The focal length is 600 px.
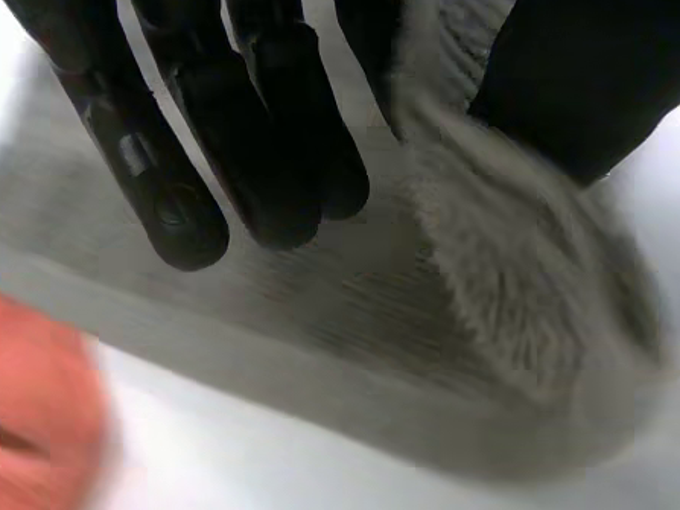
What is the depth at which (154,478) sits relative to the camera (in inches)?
7.99

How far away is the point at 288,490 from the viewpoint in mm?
187

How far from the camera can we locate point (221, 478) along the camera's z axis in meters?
0.193

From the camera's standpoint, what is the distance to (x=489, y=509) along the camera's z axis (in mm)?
167

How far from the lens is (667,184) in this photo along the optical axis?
17.3 cm

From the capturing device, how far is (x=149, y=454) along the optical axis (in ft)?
0.681

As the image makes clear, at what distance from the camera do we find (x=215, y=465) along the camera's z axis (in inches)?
7.63
